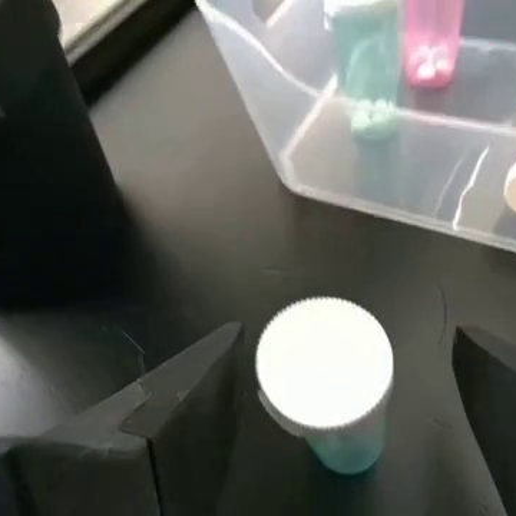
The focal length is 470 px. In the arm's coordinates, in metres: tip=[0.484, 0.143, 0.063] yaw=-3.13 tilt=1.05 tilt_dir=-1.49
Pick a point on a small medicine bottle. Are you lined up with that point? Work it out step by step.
Small medicine bottle: at (324, 369)
Where the gripper would land, going straight down: (352, 343)
Offset right in the image ≈ -0.005 m
Offset up in the image ≈ -0.013 m
Image right, in the arm's axes = (cos(yaw), sin(yaw)) = (cos(-3.13), sin(-3.13)) = (-1.000, -0.012)
Image up, in the arm's axes = (-sin(yaw), cos(yaw)) = (0.012, -1.000)
Move = offset right × image right + offset up × image up = -0.005 × (-1.000, -0.012) + (-0.013) × (0.012, -1.000) = (0.005, 0.013) m
Goal = tip + move = (0.484, 0.143) + (0.005, 0.013) = (0.489, 0.156) m
Length of the move = √(0.005² + 0.013²) = 0.014 m
Lined up (within 0.02 m)? 0.014 < 0.02, so yes
